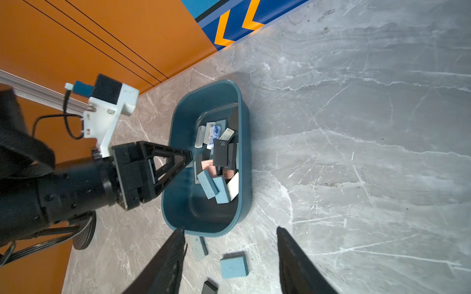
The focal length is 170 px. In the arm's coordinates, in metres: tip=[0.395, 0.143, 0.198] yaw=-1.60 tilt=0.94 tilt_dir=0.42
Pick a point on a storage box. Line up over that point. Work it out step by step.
Storage box: pixel (203, 225)
Where the gripper would land: (295, 219)
Gap right in the picture ≈ -0.143 m
Gap up in the picture ≈ -0.011 m
Picture right, in the arm's axes = (cos(yaw), sin(yaw)) = (cos(-1.60), sin(-1.60)) = (-0.029, -1.000)
Picture up, in the arm's axes = (-sin(yaw), cos(yaw)) = (1.000, -0.029)
Move = gap right · picture right + gap up · picture up = -0.143 · (-0.029, -1.000) + (-0.011) · (1.000, -0.029) = (-0.007, 0.143) m
New position = tip + move = (0.395, 0.143) + (-0.007, 0.143) = (0.388, 0.286) m
Distance to move = √((-0.007)² + 0.143²) = 0.143 m
Lined up before the move (within 0.02 m)? 0.143 ≥ 0.02, so no
